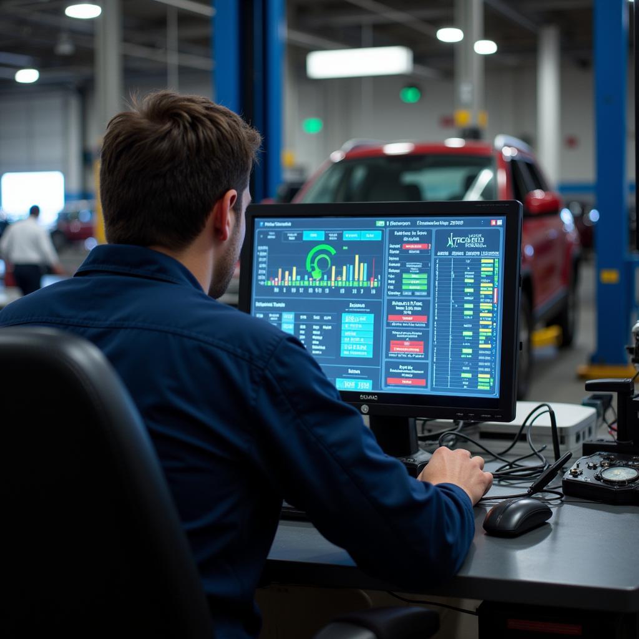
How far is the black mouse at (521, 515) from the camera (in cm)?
166.7
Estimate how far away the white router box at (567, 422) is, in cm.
237.1
